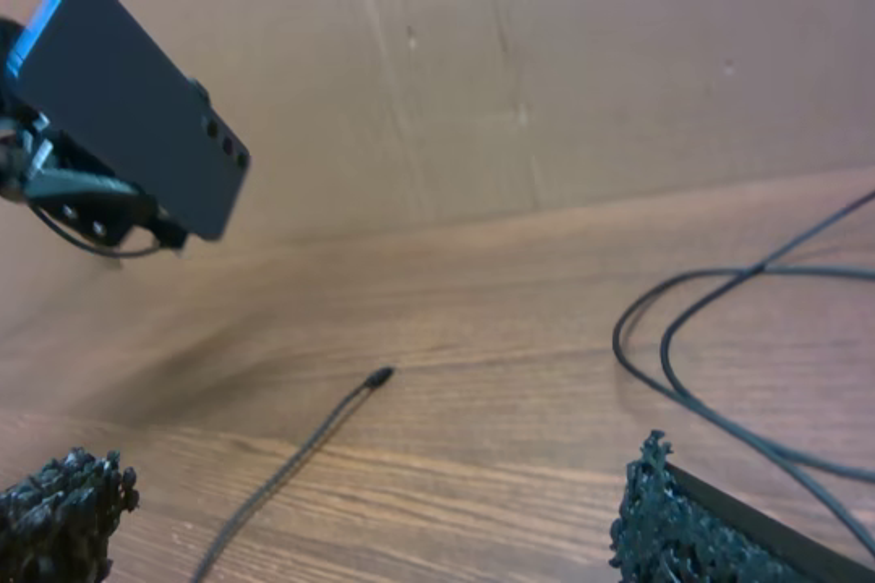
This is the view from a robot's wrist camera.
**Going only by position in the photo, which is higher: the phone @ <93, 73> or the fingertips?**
The phone @ <93, 73> is higher in the photo.

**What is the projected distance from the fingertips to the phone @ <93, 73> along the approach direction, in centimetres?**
21.2 cm.

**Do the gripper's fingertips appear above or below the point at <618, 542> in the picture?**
In the picture, the gripper's fingertips are above the point at <618, 542>.

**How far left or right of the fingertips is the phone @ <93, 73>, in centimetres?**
Should be 14.3 cm left.

